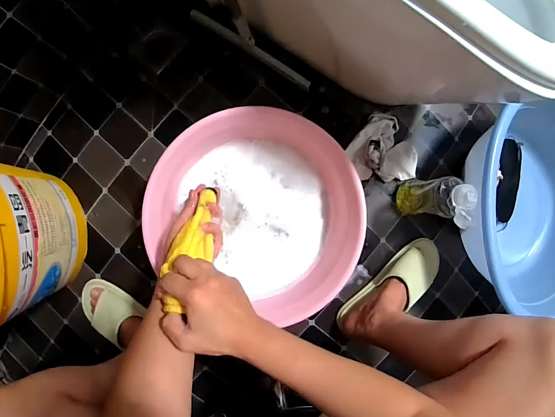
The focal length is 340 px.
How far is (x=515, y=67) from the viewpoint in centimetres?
27.1

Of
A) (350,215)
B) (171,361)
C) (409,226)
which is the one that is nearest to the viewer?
(171,361)

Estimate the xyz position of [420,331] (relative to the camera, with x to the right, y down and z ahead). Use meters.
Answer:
(0.215, 0.181, 0.444)

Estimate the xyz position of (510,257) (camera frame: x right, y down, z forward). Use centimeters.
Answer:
(59.3, 12.1, 69.4)

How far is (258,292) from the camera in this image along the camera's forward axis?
0.62m

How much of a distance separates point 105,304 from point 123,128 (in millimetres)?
351

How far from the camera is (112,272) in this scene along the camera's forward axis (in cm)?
78.1

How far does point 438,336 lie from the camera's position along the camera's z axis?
1.322 ft

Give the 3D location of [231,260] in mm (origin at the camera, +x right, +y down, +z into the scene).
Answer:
(-84, 95, 609)

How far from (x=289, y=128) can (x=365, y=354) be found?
19.55 inches

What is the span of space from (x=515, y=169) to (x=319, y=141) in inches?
22.68

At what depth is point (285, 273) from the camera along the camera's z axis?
0.63 metres

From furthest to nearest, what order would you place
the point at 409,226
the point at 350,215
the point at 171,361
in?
the point at 409,226, the point at 350,215, the point at 171,361

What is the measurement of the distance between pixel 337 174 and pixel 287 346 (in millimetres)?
324

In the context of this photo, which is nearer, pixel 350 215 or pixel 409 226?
pixel 350 215

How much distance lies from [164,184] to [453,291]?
67.0 cm

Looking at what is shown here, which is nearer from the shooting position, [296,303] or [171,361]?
[171,361]

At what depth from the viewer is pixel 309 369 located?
30.8 cm

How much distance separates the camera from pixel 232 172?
59.7 centimetres

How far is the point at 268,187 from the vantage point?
0.60 meters

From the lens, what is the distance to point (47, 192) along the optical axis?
1.560 feet

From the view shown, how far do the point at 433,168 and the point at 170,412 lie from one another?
0.68m
